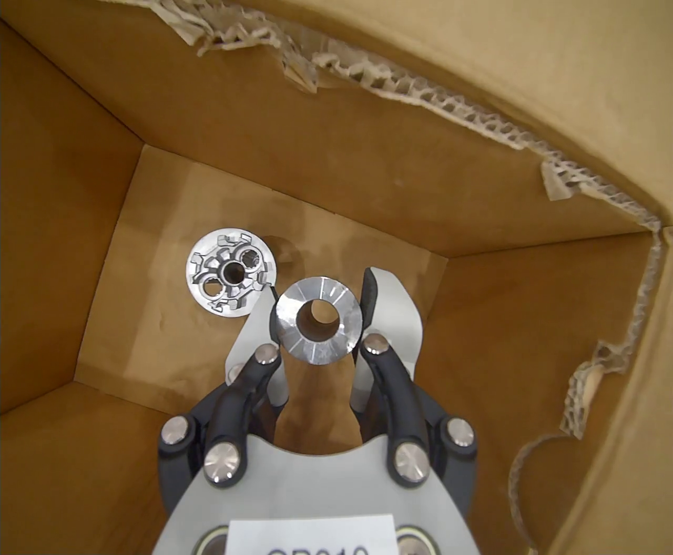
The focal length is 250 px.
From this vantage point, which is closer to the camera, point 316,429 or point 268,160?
point 268,160

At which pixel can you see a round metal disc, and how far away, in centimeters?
(231, 271), 17.3 centimeters

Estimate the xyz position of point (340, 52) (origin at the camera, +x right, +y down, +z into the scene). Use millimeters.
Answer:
(4, -67, 70)

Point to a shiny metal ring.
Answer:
(319,321)

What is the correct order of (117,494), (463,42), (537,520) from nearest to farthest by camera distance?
1. (463,42)
2. (537,520)
3. (117,494)

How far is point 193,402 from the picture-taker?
22.5 centimetres

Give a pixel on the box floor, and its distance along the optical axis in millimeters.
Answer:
(157, 336), 219 millimeters

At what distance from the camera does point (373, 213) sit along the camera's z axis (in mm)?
196

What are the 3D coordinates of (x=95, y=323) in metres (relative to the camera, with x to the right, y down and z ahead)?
(-0.200, 0.037, 0.214)

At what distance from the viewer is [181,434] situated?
69 mm

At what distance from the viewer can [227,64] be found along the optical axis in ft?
0.284

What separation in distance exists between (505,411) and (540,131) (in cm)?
13.6

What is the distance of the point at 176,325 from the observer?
0.720 feet

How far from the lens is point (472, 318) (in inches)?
7.21

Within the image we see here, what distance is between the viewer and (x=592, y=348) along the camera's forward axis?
0.102 meters

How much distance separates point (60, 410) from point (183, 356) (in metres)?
0.091

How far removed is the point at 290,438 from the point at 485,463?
0.166 m

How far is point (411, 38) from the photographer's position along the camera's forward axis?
0.066m

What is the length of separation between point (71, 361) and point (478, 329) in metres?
0.325

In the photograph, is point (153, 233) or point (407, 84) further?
point (153, 233)
